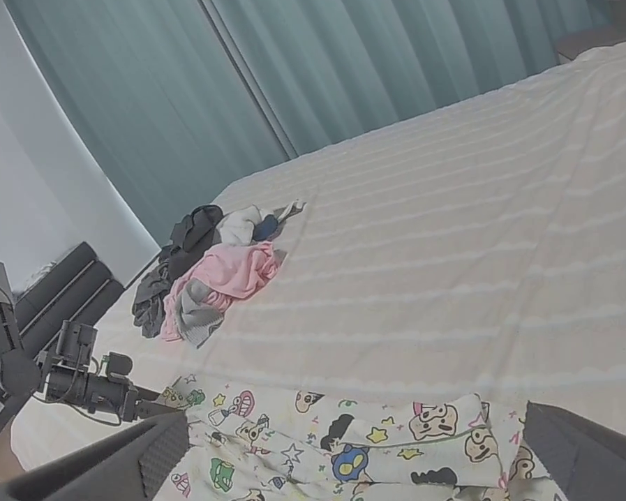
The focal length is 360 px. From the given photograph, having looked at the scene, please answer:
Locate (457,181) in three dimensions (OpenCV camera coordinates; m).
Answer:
(0.311, -0.149, 0.733)

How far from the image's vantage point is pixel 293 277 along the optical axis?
29.87 inches

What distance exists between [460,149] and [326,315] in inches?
22.50

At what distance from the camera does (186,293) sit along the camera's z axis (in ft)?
2.442

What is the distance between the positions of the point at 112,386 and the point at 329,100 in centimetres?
155.4

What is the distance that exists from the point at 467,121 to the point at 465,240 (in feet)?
1.986

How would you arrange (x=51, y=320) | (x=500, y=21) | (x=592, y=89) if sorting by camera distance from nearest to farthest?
(x=592, y=89)
(x=500, y=21)
(x=51, y=320)

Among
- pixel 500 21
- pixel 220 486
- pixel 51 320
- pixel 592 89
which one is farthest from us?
pixel 51 320

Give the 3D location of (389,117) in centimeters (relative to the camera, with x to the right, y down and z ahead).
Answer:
(35.5, -62.9, 162.1)

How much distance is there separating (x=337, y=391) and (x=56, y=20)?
2.860 metres

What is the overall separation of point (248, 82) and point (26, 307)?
203.9cm

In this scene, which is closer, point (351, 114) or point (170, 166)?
point (351, 114)

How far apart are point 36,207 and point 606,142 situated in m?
3.045

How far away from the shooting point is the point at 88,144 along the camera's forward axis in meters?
2.493

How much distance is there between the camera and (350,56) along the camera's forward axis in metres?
1.501

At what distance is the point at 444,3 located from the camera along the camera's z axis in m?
1.215

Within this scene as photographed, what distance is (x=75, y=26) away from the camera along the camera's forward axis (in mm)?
1876

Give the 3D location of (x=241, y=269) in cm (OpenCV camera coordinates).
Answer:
(-15.8, 4.2, 79.0)

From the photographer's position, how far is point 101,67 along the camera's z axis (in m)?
2.011

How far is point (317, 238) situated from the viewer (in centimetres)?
85.7

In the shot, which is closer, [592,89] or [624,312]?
[624,312]

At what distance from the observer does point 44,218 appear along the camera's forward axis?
2288 mm

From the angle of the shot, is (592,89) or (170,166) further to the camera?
(170,166)
